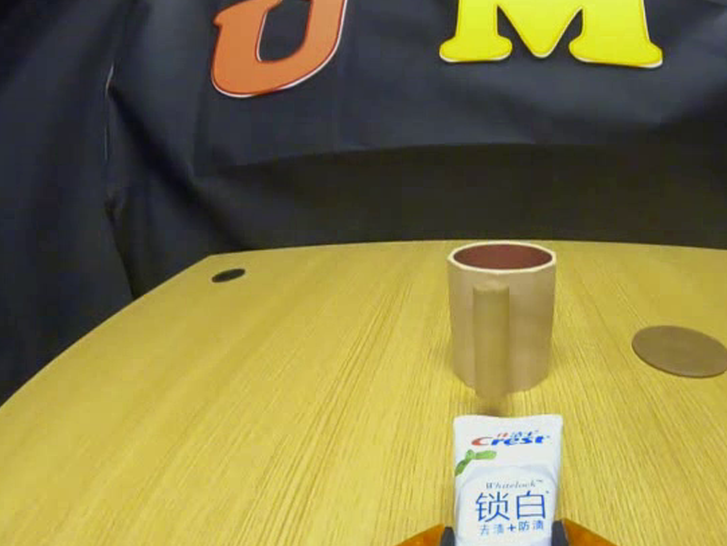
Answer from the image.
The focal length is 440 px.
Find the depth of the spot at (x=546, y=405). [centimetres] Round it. ~24 cm
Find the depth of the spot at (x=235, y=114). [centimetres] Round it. ~68 cm
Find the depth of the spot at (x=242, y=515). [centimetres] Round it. ~19 cm
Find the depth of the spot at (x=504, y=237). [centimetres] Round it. ~63 cm
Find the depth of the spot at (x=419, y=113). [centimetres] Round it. ~61 cm
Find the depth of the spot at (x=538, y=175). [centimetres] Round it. ~59 cm
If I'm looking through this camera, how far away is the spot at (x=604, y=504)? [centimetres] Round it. ~15 cm
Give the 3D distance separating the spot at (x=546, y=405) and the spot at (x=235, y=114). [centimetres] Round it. ~69 cm
